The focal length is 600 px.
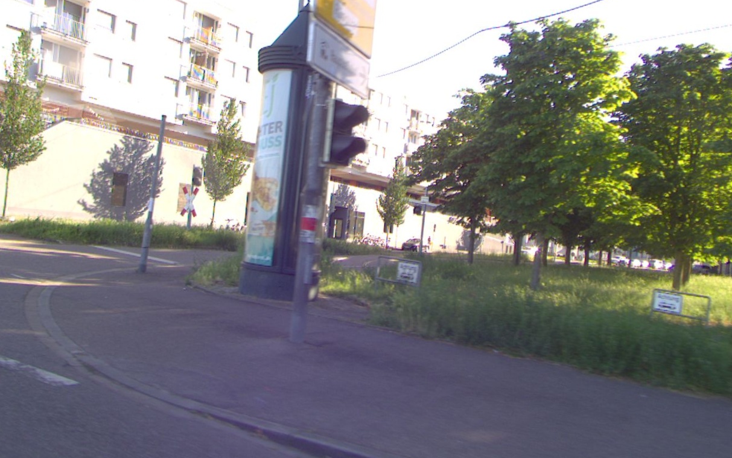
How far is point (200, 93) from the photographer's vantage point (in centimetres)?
4712

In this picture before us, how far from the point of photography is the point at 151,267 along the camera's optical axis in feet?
52.1

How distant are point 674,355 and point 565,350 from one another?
1.28 m

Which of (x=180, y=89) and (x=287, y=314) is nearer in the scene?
(x=287, y=314)

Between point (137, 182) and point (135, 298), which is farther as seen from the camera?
point (137, 182)

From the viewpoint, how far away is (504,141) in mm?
19513

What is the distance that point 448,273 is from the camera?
2053cm

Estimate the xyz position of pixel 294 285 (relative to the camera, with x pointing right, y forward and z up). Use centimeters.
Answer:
(-129, 1060, -97)

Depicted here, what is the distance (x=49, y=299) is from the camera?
8.97 meters

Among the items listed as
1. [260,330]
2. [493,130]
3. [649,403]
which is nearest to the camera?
[649,403]

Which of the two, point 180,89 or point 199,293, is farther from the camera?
point 180,89

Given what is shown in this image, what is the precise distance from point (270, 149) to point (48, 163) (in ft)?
90.8

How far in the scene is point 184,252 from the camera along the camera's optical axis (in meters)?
22.4

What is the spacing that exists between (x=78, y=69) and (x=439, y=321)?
37510 mm

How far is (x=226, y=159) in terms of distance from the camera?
39.8m

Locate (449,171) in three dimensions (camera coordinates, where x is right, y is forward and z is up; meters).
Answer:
(3.82, 27.74, 2.52)

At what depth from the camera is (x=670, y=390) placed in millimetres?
7034

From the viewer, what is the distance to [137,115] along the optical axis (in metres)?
41.4

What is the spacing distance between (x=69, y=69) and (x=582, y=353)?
37877 millimetres

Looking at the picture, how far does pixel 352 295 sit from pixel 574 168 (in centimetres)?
730

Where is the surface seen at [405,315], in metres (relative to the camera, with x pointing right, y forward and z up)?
(0.60, 9.16, -1.27)

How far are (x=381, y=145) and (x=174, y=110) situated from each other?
29.2 m

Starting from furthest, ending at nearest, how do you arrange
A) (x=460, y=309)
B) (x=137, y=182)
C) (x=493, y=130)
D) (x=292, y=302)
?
(x=137, y=182) > (x=493, y=130) > (x=292, y=302) > (x=460, y=309)
